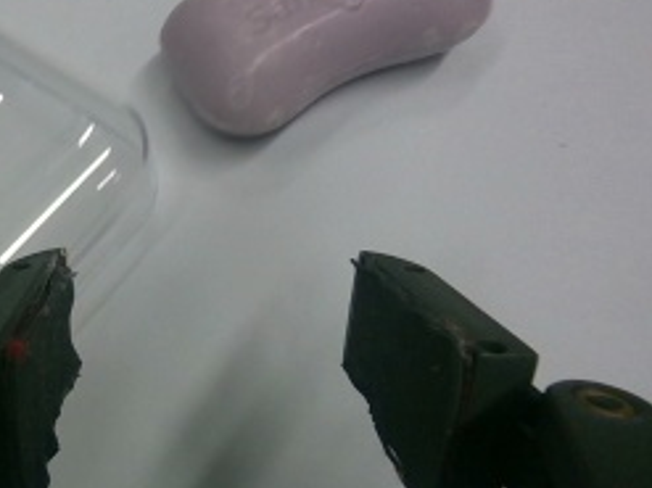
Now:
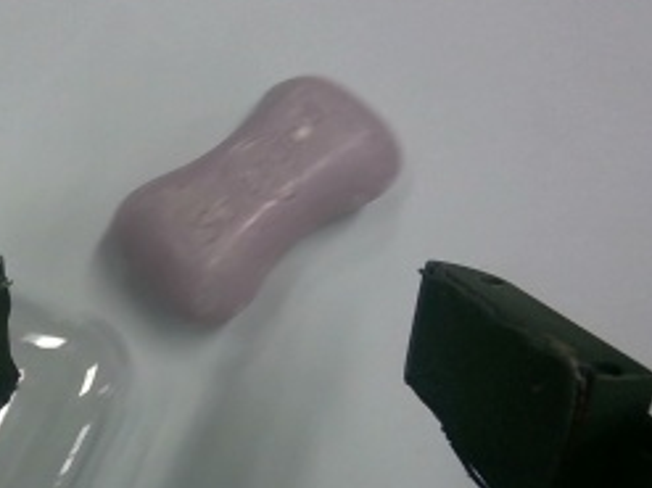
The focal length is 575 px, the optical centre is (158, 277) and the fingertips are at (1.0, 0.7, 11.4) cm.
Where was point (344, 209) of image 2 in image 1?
[418, 46]
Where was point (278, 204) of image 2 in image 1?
[342, 14]
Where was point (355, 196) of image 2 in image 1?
[430, 28]
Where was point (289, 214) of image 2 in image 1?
[352, 28]
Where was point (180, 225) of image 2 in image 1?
[230, 15]
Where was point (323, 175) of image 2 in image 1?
out of view
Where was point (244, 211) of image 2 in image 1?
[302, 13]
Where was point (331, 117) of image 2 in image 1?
out of view
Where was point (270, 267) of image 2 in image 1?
[326, 92]
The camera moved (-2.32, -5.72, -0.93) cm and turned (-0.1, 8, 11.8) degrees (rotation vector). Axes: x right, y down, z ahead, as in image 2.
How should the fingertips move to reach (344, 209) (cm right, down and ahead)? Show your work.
Same point in image 1: (418, 46)
Lens distortion: small
With the camera's turn undone = (418, 46) rotated by (0.1, -8, -11.8) degrees = (278, 17)
Shift in y = 17 - 209 = -192 px
Pixels from centre = 17 - 277 = -260 px
Depth = (focal length * move down - pixels from centre * move ahead) / shift = (575 * (-5.72) - (-260) * (-0.93)) / (-192) = (-3289 - 241.8) / (-192) = -3530.8 / (-192) = 18.4 cm
Right of the camera = (x - centre x) * depth / focal length = (344 - 158) * 18.4 / 575 = 6.0 cm
Down from the camera = (y - centre y) * depth / focal length = (209 - 277) * 18.4 / 575 = -2.2 cm
From the fingertips = (right, down, depth) - fingertips = (6.0, -2.2, 18.4) - (1.0, 0.7, 11.4) = (5.0, -2.9, 7.0) cm
Would closing now pinch that exact spot? no
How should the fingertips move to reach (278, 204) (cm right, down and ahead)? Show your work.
Same point in image 1: (342, 14)
Lens distortion: small
With the camera's turn undone = (342, 14) rotated by (0.1, -8, -11.8) degrees = (202, -3)
Shift in y = -3 - 204 = -207 px
Pixels from centre = -3 - 277 = -280 px
Depth = (focal length * move down - pixels from centre * move ahead) / shift = (575 * (-5.72) - (-280) * (-0.93)) / (-207) = (-3289 - 260.4) / (-207) = -3549.4 / (-207) = 17.1 cm
Right of the camera = (x - centre x) * depth / focal length = (278 - 158) * 17.1 / 575 = 3.6 cm
Down from the camera = (y - centre y) * depth / focal length = (204 - 277) * 17.1 / 575 = -2.2 cm
From the fingertips = (right, down, depth) - fingertips = (3.6, -2.2, 17.1) - (1.0, 0.7, 11.4) = (2.6, -2.9, 5.7) cm
Would closing now pinch that exact spot? no
